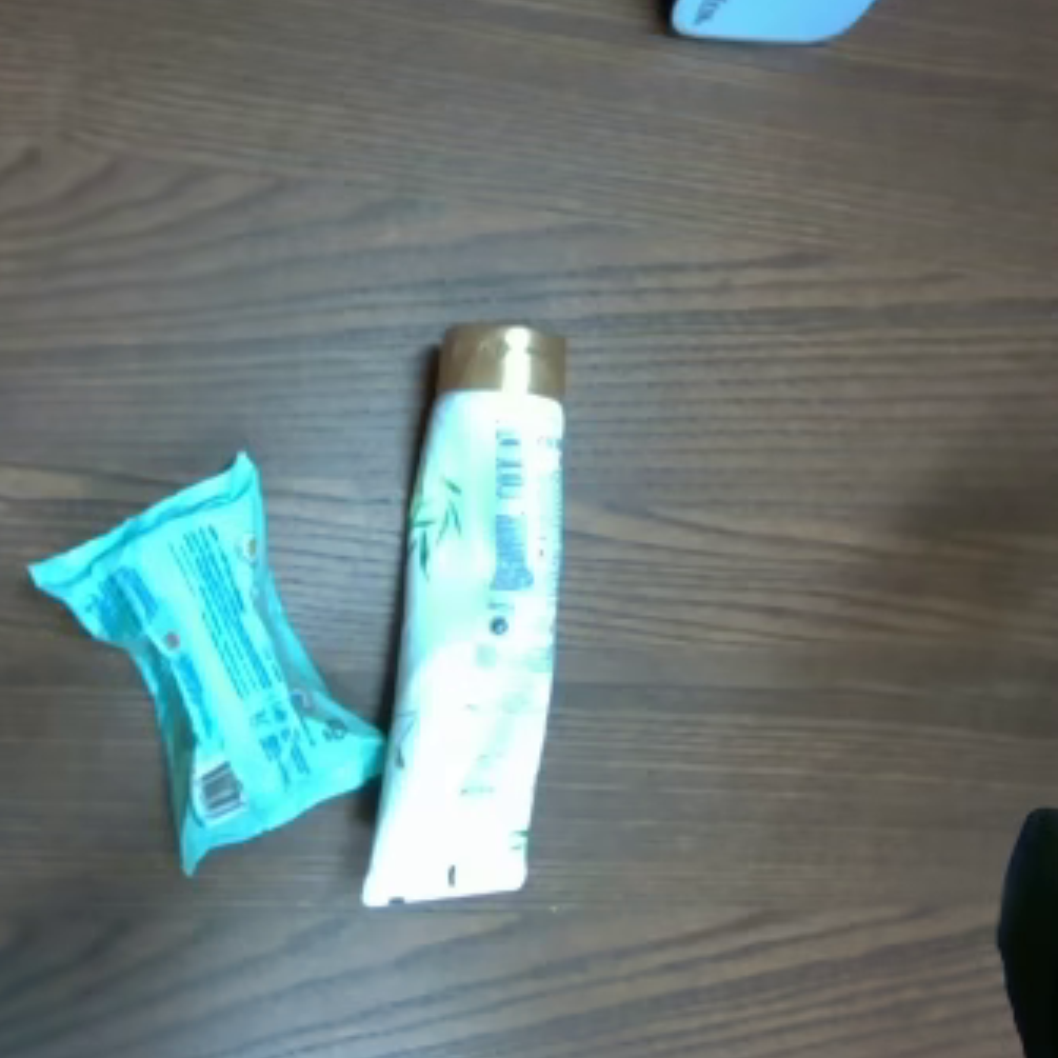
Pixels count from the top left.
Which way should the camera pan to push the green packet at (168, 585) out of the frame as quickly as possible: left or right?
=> right
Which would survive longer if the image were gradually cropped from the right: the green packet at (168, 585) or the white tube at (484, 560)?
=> the green packet
